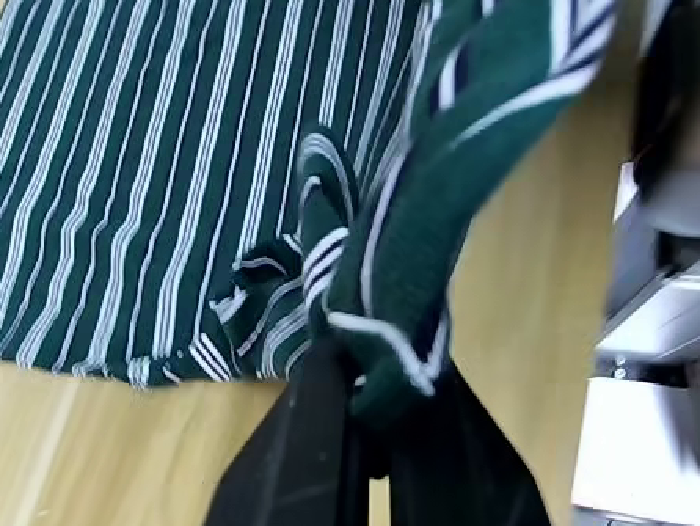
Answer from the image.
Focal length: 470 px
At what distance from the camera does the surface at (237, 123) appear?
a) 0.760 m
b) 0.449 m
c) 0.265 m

c)

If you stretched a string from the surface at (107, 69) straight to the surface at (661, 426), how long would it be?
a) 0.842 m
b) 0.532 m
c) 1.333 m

a)

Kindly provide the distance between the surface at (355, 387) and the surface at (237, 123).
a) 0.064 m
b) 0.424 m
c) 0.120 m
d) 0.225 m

d)

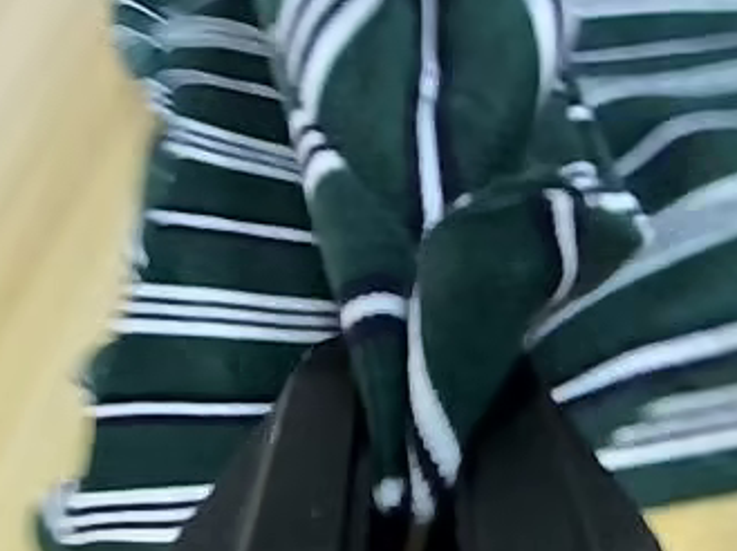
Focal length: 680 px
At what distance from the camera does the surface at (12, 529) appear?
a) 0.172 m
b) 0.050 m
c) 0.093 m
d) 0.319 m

a)

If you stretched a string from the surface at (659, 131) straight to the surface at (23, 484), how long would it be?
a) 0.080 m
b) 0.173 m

b)

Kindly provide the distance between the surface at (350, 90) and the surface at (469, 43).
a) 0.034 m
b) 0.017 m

b)

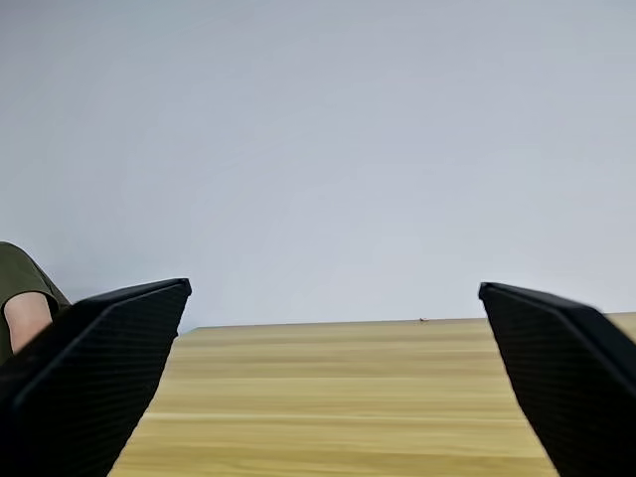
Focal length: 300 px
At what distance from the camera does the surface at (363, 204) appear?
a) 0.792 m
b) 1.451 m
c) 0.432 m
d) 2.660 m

a)

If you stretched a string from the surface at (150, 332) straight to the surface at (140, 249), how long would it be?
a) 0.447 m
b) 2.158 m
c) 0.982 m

c)

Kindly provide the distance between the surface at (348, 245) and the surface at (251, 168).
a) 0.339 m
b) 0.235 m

a)

